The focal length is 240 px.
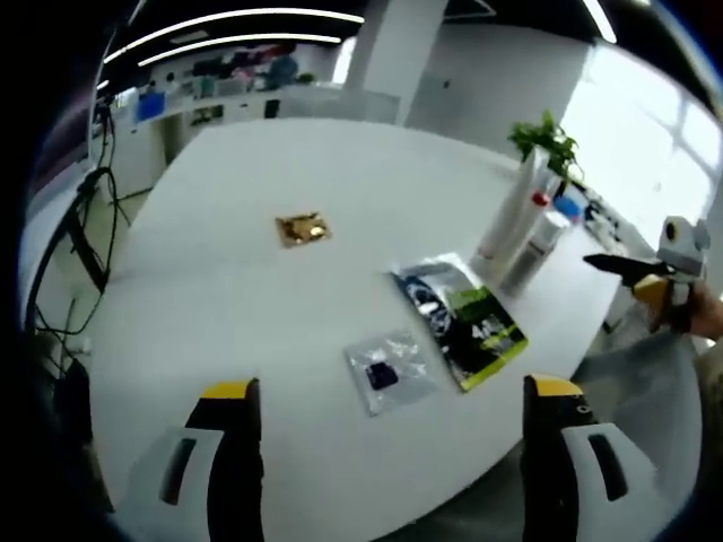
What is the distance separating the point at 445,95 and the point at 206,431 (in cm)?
340.9

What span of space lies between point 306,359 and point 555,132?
122.8 centimetres

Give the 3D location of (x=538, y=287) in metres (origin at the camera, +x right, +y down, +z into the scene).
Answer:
(0.248, 0.015, 0.331)

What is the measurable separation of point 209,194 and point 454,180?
56.2 cm

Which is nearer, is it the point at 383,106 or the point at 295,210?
the point at 295,210

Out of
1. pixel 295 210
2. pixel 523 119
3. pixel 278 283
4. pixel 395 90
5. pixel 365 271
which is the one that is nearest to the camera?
pixel 278 283

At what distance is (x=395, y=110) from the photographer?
159.7cm

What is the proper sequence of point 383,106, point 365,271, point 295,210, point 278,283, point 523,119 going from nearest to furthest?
point 278,283 → point 365,271 → point 295,210 → point 383,106 → point 523,119

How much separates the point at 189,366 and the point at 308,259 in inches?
6.67

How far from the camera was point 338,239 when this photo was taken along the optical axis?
291 mm

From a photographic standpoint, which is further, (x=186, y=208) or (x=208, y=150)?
(x=208, y=150)

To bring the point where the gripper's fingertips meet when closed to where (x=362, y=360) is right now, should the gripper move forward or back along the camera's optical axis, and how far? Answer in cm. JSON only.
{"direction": "forward", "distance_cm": 6.5}

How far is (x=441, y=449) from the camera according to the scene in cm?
14.8

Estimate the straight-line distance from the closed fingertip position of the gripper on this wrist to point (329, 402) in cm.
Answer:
6.7

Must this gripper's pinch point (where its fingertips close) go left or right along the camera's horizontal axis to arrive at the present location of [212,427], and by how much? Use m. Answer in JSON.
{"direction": "left", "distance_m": 0.060}

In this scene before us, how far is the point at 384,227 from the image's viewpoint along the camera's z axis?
0.333 m

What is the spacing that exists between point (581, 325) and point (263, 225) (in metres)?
0.505

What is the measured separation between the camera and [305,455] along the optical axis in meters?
0.126

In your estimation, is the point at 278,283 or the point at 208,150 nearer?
the point at 278,283

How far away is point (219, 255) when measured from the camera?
0.225m

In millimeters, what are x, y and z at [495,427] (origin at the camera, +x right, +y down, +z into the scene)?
(98, 133, 167)

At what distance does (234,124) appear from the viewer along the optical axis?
0.643 m

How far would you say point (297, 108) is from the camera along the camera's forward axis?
86.6 cm

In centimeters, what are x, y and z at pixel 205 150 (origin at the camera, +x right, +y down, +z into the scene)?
(-47.4, -33.6, 43.0)

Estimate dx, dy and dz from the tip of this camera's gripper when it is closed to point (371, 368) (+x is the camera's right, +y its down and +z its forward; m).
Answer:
(-0.009, 0.023, 0.062)

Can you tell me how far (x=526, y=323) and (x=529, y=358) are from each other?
0.180ft

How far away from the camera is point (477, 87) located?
6.524ft
